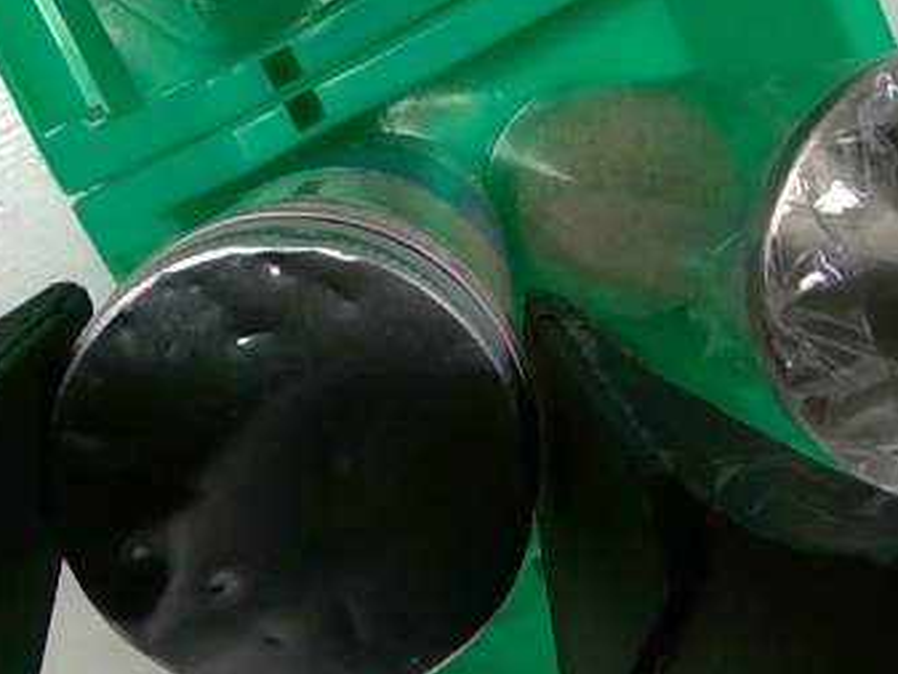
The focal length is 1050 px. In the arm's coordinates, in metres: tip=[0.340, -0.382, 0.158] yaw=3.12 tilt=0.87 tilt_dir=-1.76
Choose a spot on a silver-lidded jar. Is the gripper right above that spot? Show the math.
Silver-lidded jar: pixel (291, 574)
Where the gripper would land: (307, 314)
Error right in the image ≈ -0.007 m
Error up in the image ≈ -0.023 m
Image right, in the arm's axes = (cos(yaw), sin(yaw)) = (cos(3.12), sin(3.12)) = (-1.000, 0.022)
Image up, in the arm's axes = (-sin(yaw), cos(yaw)) = (-0.022, -1.000)
Move = error right × image right + error up × image up = -0.007 × (-1.000, 0.022) + (-0.023) × (-0.022, -1.000) = (0.008, 0.023) m
Goal = tip + move = (0.340, -0.382) + (0.008, 0.023) = (0.348, -0.359) m
Length of the move = √(0.008² + 0.023²) = 0.024 m
Lined up (within 0.02 m)? 0.024 ≥ 0.02, so no
